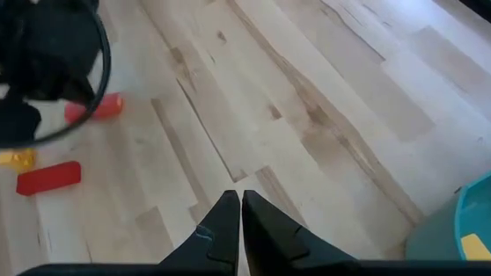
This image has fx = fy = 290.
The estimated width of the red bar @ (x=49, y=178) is 27 millimetres.
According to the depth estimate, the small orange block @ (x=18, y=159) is 347 millimetres from the camera.
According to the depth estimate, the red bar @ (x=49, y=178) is 341 millimetres from the camera.
